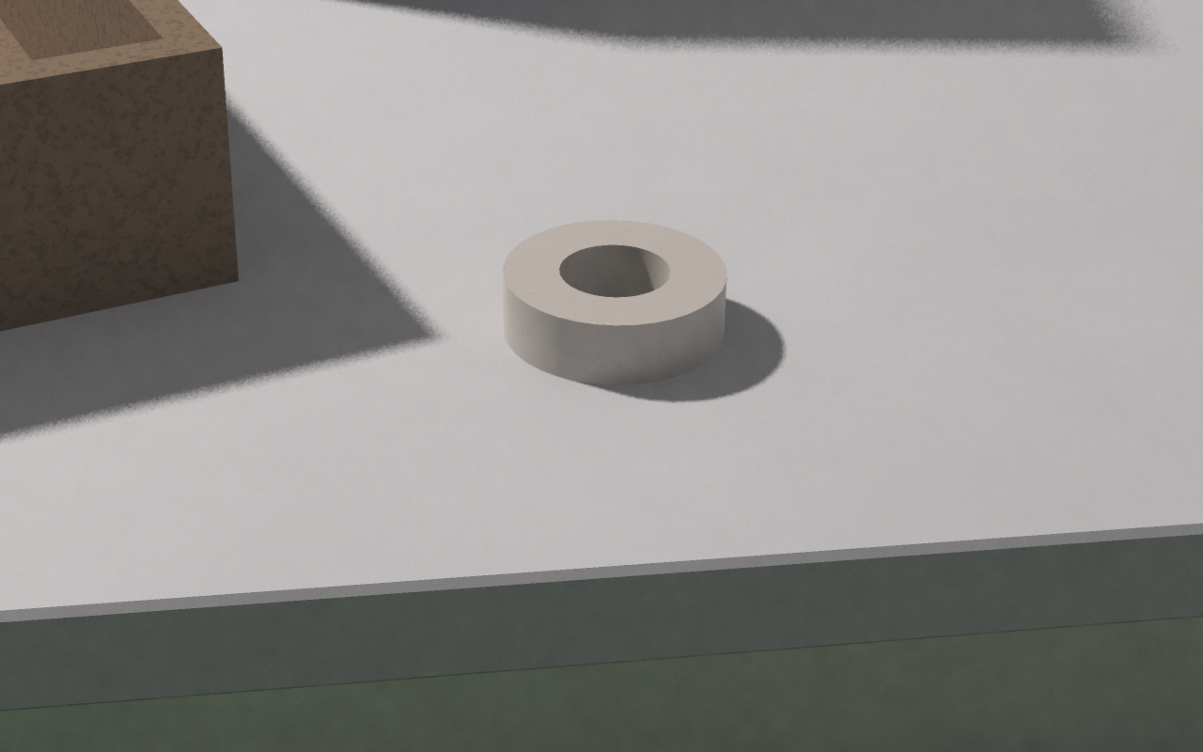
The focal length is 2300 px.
Where along the depth axis is the point at (943, 463), counting from the camera in mm? Answer in JSON. Answer: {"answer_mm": 610}
How distant is the point at (1167, 368) from the point at (7, 172) in mm? Answer in JSON. Answer: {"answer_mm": 331}
Could you estimate how far the point at (226, 233) is from the camera in mm? Answer in JSON. Answer: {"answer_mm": 681}
